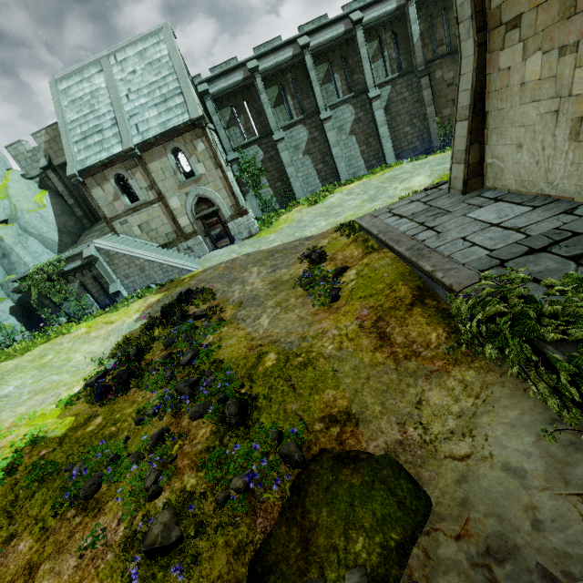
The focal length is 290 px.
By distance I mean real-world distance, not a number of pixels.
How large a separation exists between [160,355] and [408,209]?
964 cm

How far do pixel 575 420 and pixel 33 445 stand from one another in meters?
10.5

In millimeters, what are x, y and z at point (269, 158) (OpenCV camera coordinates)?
(-1712, -10167, 22359)

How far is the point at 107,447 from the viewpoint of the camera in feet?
22.0

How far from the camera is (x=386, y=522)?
348 centimetres

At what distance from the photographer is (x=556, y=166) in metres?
6.34

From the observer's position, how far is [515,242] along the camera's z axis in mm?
5672

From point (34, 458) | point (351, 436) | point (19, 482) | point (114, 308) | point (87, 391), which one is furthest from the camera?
point (114, 308)

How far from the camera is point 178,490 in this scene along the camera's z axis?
5.14 m

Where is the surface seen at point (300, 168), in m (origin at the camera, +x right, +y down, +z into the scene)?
(0.67, -9.55, 22.72)

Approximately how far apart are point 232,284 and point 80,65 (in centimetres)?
1863

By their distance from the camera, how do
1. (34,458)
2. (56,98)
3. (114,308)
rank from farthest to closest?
(56,98)
(114,308)
(34,458)

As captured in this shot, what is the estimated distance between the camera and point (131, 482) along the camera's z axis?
5.56m

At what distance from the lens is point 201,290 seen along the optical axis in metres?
13.7

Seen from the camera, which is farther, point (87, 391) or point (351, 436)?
point (87, 391)

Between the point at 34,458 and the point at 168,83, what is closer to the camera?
the point at 34,458

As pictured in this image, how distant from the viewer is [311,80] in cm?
2030

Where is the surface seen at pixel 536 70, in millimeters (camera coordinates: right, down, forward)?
(5224, -4701, 6203)

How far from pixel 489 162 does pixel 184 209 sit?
1672 centimetres

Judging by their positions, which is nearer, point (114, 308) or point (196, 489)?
point (196, 489)

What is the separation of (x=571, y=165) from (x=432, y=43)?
825 inches

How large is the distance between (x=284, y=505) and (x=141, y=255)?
55.2 feet

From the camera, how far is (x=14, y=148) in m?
20.9
